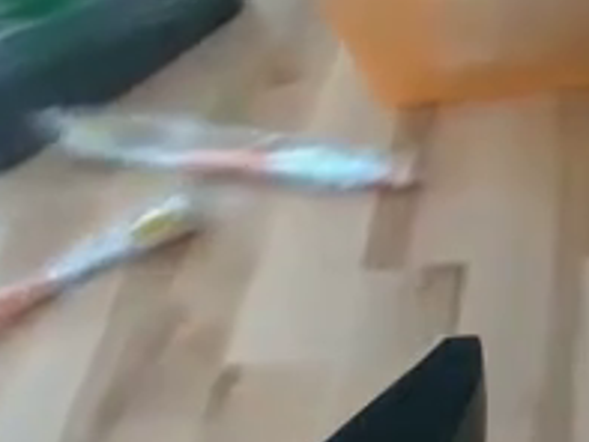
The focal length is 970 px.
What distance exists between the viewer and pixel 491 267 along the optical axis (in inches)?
13.86

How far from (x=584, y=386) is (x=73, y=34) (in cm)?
32.6

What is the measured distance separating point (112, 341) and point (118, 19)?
0.639 feet

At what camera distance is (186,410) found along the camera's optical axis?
0.36 m

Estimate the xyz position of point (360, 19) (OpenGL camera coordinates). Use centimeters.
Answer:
(2.9, 8.5, -40.9)

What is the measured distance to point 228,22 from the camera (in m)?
0.55

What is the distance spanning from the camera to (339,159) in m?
0.42

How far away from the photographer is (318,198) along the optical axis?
1.355ft

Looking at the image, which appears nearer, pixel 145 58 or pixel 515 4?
pixel 515 4

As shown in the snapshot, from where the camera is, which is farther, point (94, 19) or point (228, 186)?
point (94, 19)

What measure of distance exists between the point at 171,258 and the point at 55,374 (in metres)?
0.06

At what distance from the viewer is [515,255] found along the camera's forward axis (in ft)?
1.15

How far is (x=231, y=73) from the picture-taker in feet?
1.68

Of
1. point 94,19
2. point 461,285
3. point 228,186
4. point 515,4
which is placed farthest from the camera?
point 94,19

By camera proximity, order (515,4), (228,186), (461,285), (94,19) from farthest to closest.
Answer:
(94,19), (228,186), (515,4), (461,285)

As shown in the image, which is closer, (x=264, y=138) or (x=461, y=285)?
(x=461, y=285)

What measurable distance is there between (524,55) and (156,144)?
18.1 cm

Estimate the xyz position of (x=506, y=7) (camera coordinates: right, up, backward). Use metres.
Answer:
(0.086, 0.087, -0.385)

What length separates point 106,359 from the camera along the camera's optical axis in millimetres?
390

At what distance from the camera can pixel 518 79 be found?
0.41m

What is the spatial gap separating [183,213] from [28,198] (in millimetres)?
98

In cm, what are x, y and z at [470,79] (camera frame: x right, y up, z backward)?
(7.7, 6.2, -41.7)

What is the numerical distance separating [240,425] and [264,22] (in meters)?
0.26
